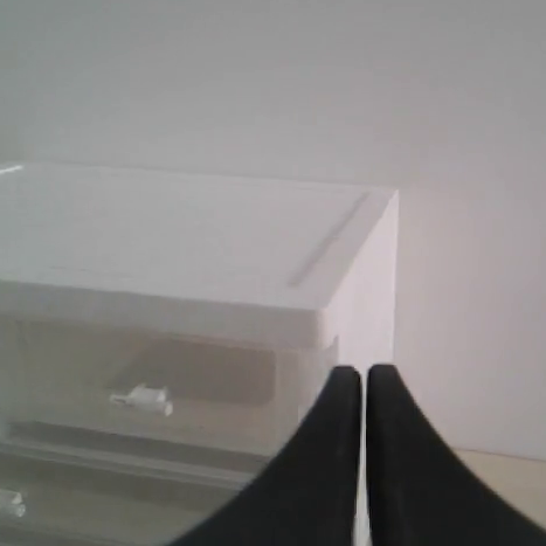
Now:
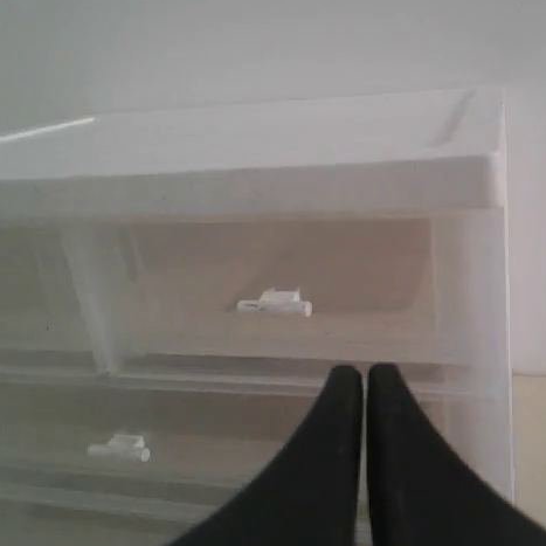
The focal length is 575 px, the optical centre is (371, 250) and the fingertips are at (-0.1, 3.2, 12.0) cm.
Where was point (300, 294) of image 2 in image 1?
[165, 394]
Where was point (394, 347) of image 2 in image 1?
[244, 442]
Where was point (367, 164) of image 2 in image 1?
[224, 303]
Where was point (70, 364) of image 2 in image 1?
out of view
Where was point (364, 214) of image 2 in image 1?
[218, 341]
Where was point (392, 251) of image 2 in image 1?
[246, 365]
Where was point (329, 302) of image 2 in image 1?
[190, 400]
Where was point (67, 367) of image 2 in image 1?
out of view
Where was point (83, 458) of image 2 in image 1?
out of view
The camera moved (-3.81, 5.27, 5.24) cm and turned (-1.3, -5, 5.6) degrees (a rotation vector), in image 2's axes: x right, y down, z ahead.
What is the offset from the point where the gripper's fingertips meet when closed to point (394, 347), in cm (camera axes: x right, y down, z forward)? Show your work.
Match in image 1: (244, 442)
Lens distortion: small
With the camera's turn undone = (244, 442) rotated by (1.3, 5, -5.6) degrees = (315, 434)
Shift in y = 434 - 347 = 87 px
Pixels from centre = 434 - 250 = 184 px
Depth = (focal length * move down - pixels from centre * move ahead) / shift = (575 * 5.27 - 184 * 5.24) / 87 = (3030.25 - 964.16) / 87 = 2066.09 / 87 = 23.7 cm
Right of the camera = (x - centre x) * depth / focal length = (394 - 371) * 23.7 / 575 = 0.9 cm
Down from the camera = (y - centre y) * depth / focal length = (347 - 250) * 23.7 / 575 = 4.0 cm
Offset = (right, down, depth) - fingertips = (0.9, 4.0, 23.7) - (-0.1, 3.2, 12.0) = (1.0, 0.8, 11.7) cm
Is that point where the fingertips would close? no
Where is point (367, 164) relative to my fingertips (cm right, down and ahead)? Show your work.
Match in image 1: (224, 303)
Lens distortion: small
With the camera's turn undone = (224, 303) rotated by (1.3, 5, -5.6) degrees = (282, 300)
Shift in y = 300 - 164 = 136 px
Pixels from centre = 300 - 250 = 50 px
Depth = (focal length * move down - pixels from centre * move ahead) / shift = (575 * 5.27 - 50 * 5.24) / 136 = (3030.25 - 262) / 136 = 2768.25 / 136 = 20.4 cm
Right of the camera = (x - centre x) * depth / focal length = (367 - 371) * 20.4 / 575 = -0.1 cm
Down from the camera = (y - centre y) * depth / focal length = (164 - 250) * 20.4 / 575 = -3.1 cm
Offset = (right, down, depth) - fingertips = (-0.1, -3.1, 20.4) - (-0.1, 3.2, 12.0) = (0.0, -6.3, 8.4) cm
Is that point where the fingertips would close? no
